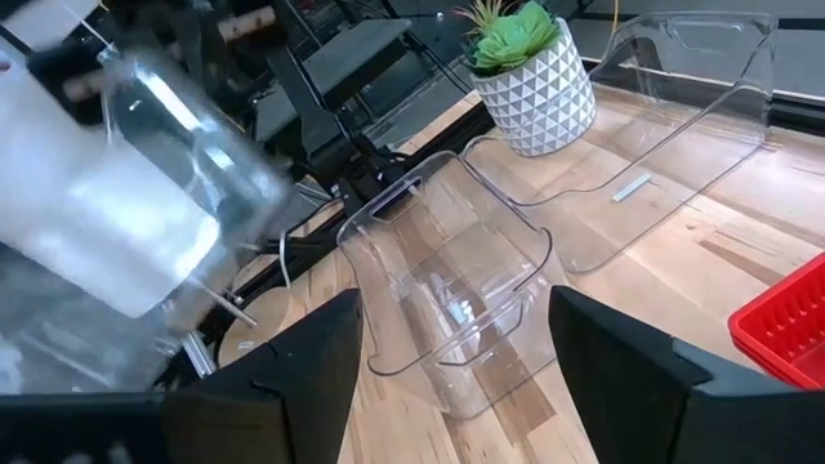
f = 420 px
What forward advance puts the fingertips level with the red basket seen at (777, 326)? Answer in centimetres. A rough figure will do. Still 11 cm.
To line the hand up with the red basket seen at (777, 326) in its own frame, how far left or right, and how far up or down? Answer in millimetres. The gripper should go 199 mm to the right and 81 mm down.
